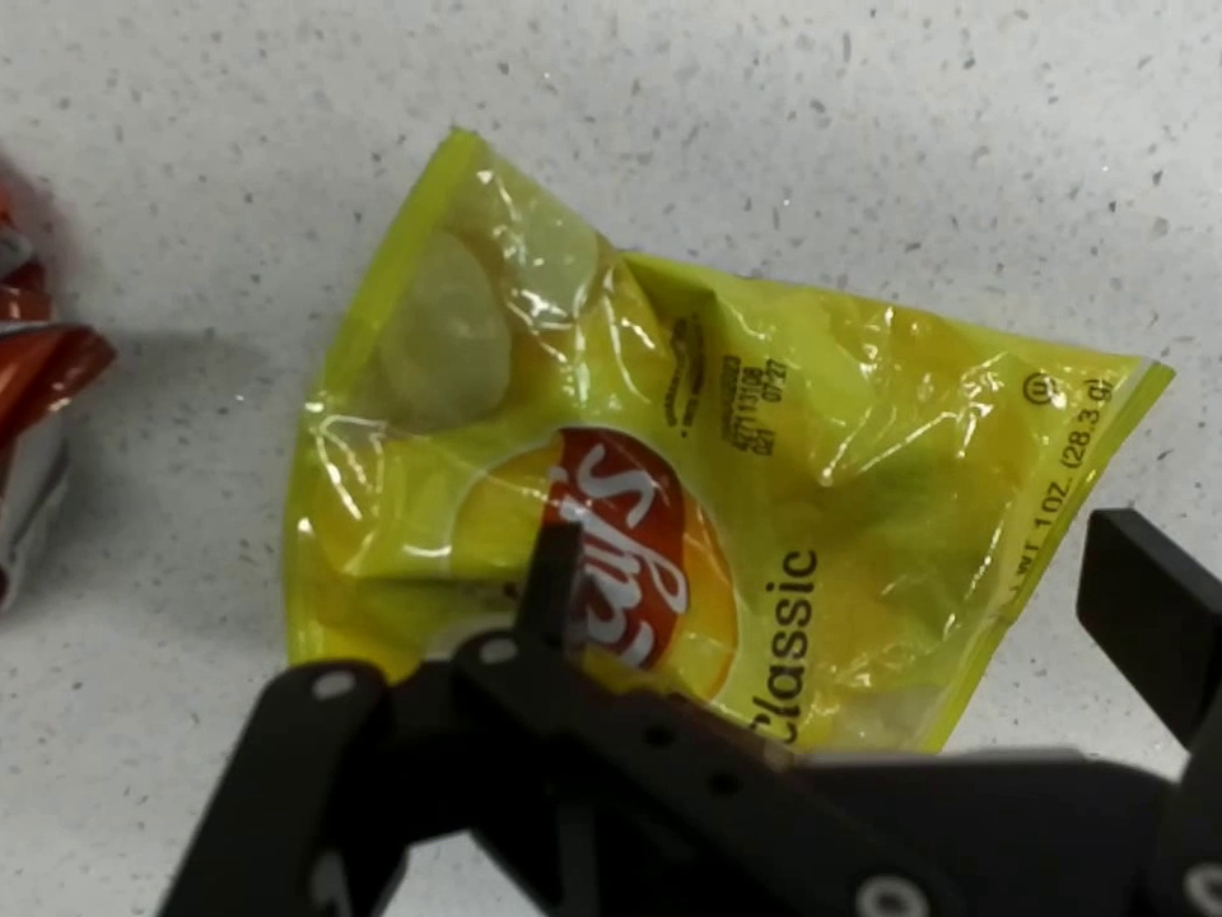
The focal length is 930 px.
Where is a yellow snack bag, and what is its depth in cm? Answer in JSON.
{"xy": [819, 454], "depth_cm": 18.0}
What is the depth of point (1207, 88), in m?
0.177
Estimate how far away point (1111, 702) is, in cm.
23.5
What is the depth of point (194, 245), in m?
0.192
